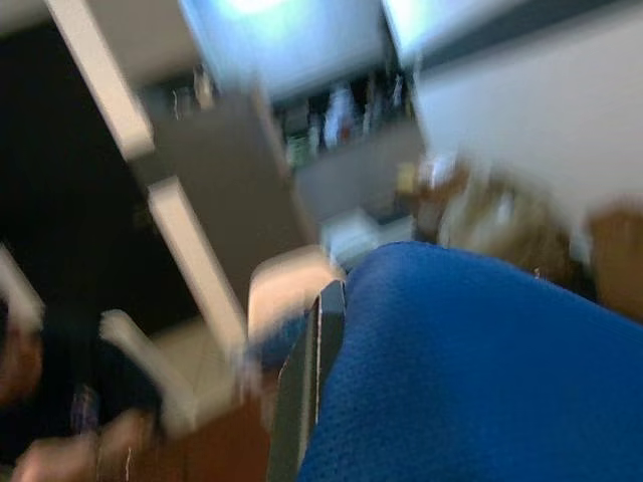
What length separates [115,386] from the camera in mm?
949

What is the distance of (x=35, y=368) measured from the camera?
846mm

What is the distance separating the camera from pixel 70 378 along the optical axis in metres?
0.91

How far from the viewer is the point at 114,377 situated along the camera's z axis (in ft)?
3.12

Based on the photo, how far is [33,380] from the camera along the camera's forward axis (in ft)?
2.79

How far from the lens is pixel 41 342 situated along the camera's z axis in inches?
34.07

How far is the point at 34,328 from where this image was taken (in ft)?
2.79

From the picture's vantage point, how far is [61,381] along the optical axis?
2.951 ft
